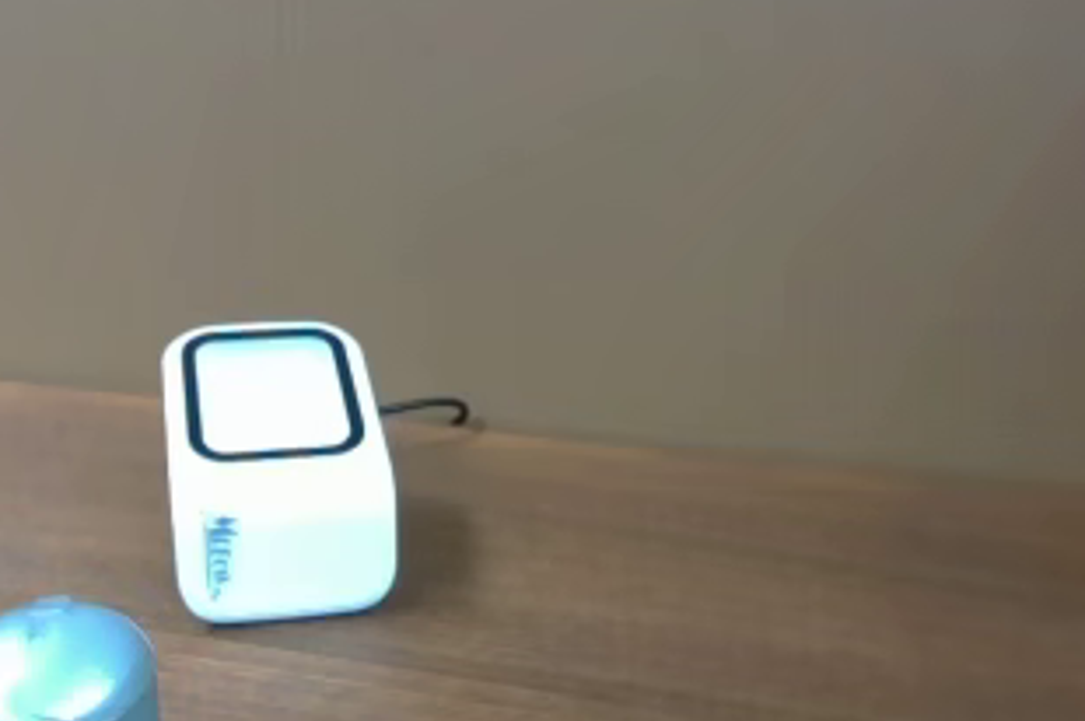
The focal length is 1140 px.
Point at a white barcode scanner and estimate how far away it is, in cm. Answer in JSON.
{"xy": [278, 460], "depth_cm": 46.4}
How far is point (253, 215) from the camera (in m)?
0.63
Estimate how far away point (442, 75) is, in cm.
58.0
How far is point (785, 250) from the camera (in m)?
0.58
